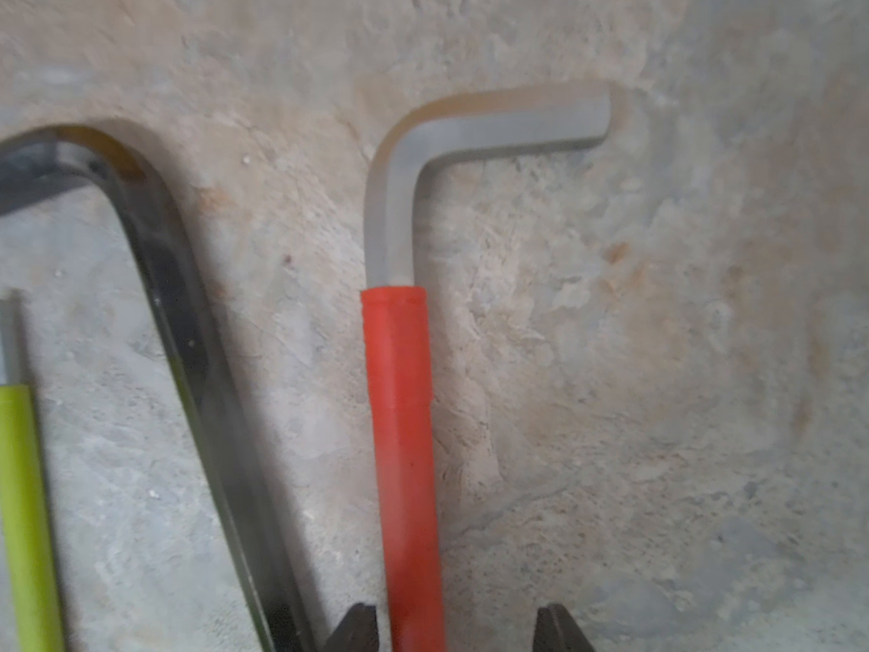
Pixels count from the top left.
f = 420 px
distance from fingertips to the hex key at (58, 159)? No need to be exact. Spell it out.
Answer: thirteen centimetres
